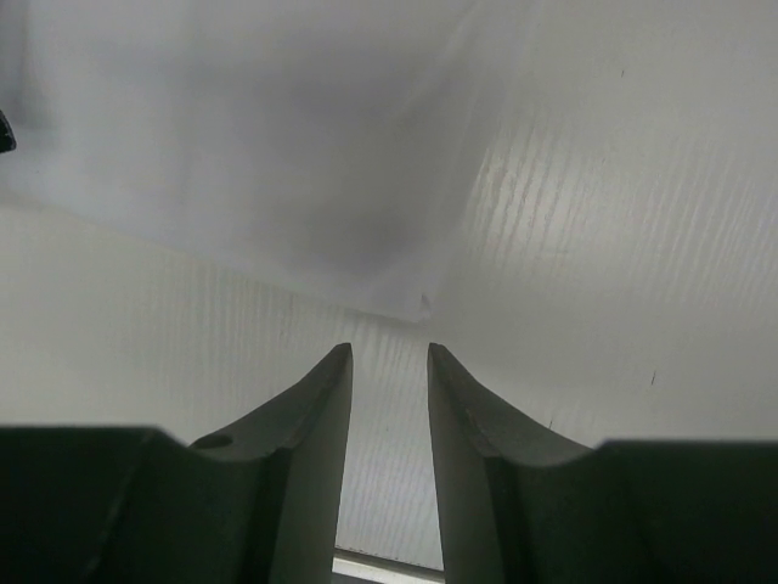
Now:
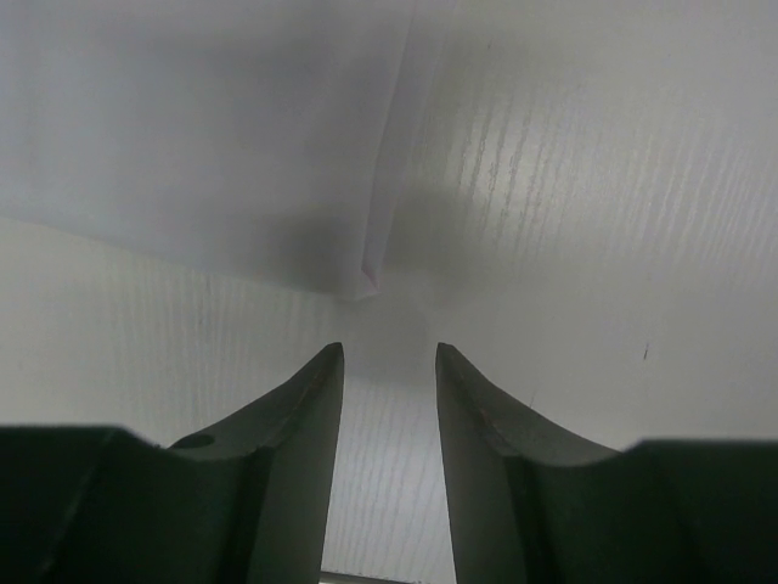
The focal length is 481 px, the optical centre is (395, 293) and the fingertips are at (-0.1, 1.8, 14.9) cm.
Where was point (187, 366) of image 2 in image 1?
[267, 370]
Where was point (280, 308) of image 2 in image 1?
[348, 324]
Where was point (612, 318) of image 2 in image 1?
[624, 349]
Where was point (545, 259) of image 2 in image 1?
[570, 298]
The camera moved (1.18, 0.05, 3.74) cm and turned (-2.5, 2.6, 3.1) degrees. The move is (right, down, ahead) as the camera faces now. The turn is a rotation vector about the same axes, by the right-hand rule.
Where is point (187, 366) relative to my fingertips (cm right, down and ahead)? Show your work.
Same point in image 1: (267, 370)
Lens distortion: small
Corrected for the turn = (267, 370) rotated by (2.5, -2.6, -3.1) degrees = (248, 357)
Disparity in x = 248 − 187 = 61 px
Pixels from centre = 248 − 395 = -147 px
Depth = (focal length × move right − pixels from centre × move ahead) / disparity = (481 × 1.18 − (-147) × 3.74) / 61 = (567.58 − (-549.78)) / 61 = 1117.36 / 61 = 18.3 cm
Right of the camera = (x − centre x) × depth / focal length = (187 − 395) × 18.3 / 481 = -7.9 cm
Down from the camera = (y − centre y) × depth / focal length = (366 − 293) × 18.3 / 481 = 2.8 cm
Offset = (right, down, depth) − fingertips = (-7.9, 2.8, 18.3) − (-0.1, 1.8, 14.9) = (-7.8, 1.0, 3.4) cm
Would the fingertips close on that exact spot? no
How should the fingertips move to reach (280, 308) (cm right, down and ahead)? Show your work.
Same point in image 1: (348, 324)
Lens distortion: small
Corrected for the turn = (348, 324) rotated by (2.5, -2.6, -3.1) degrees = (327, 306)
Disparity in x = 327 − 280 = 47 px
Pixels from centre = 327 − 395 = -68 px
Depth = (focal length × move right − pixels from centre × move ahead) / disparity = (481 × 1.18 − (-68) × 3.74) / 47 = (567.58 − (-254.32)) / 47 = 821.9 / 47 = 17.5 cm
Right of the camera = (x − centre x) × depth / focal length = (280 − 395) × 17.5 / 481 = -4.2 cm
Down from the camera = (y − centre y) × depth / focal length = (308 − 293) × 17.5 / 481 = 0.5 cm
Offset = (right, down, depth) − fingertips = (-4.2, 0.5, 17.5) − (-0.1, 1.8, 14.9) = (-4.1, -1.3, 2.6) cm
Would the fingertips close on that exact spot? no
